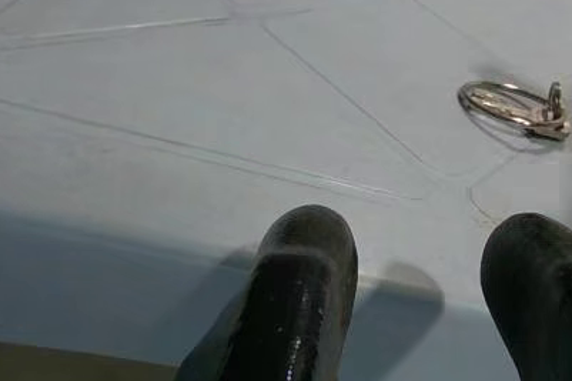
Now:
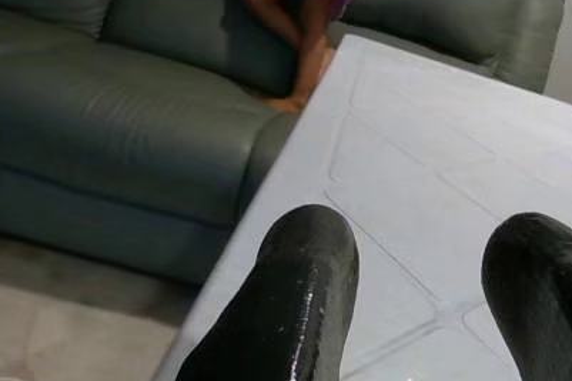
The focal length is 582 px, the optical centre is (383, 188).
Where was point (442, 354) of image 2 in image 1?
[226, 45]
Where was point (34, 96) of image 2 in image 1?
out of view
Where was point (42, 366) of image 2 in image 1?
out of view
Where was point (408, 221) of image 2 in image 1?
out of view
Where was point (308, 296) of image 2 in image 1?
on the gripper
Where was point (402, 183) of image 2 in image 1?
out of view
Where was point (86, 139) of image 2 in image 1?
out of view
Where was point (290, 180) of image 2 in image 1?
out of view
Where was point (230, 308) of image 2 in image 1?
on the gripper
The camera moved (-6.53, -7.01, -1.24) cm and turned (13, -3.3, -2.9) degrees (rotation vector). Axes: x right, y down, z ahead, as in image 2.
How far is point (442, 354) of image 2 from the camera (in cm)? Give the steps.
Same point in image 1: (226, 45)
Lens distortion: small
Corrected for the turn = (226, 45) rotated by (-13, 3.3, 2.9) degrees = (269, 174)
Shift in y = 174 - 354 = -180 px
Pixels from centre = 174 - 188 = -14 px
Depth = (focal length × move down - pixels from centre × move ahead) / shift = (582 × (-7.01) - (-14) × (-1.24)) / (-180) = (-4079.82 - 17.36) / (-180) = -4097.18 / (-180) = 22.8 cm
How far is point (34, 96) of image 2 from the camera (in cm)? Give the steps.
Same point in image 1: out of view, so can't triangulate
Estimated depth ≈ 100.3 cm
